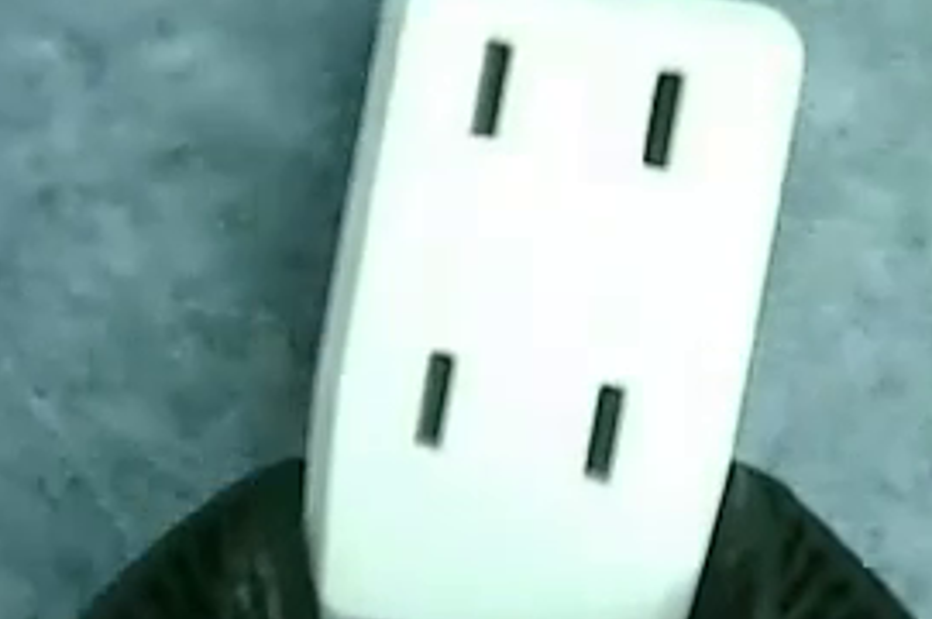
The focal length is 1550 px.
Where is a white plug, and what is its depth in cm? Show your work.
Pixel: (576, 135)
Endpoints: (328, 320), (740, 396)
Size in pixels = √((740 - 328)² + (396 - 320)²) = 419 px
Real size ≈ 3.1 cm
Depth = focal length · real size / size in pixels = 1550 · 3.1 / 419 = 11.5 cm
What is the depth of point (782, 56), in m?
0.111
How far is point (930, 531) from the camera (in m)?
0.150
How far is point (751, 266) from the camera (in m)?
0.112
